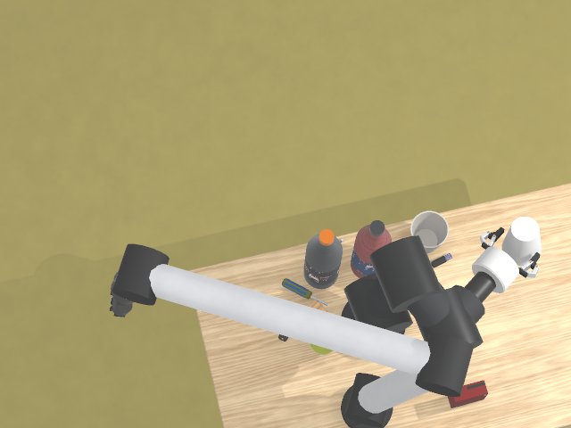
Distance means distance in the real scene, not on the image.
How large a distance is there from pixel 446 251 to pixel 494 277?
373mm

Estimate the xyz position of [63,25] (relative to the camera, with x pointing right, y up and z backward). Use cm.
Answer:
(-60.2, 51.3, -482.6)

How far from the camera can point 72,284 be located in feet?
15.196

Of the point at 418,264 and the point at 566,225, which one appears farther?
the point at 566,225

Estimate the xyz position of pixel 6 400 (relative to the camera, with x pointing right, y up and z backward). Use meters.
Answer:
(-0.714, -0.478, -4.547)

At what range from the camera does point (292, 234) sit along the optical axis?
4.679 metres

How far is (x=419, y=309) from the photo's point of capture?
343.0 cm

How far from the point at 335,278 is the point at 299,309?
2.040 ft

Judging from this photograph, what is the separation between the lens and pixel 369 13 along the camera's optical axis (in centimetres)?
485.2

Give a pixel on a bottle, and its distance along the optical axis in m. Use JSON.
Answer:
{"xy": [322, 259], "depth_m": 3.641}

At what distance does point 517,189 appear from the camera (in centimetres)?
472.4

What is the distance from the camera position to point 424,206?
4707 mm

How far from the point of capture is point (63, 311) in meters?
4.612

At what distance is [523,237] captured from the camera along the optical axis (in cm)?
352.7

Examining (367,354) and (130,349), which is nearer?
(367,354)

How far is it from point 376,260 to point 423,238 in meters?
0.470

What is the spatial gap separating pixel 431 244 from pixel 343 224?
0.838m

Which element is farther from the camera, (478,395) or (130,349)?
(130,349)
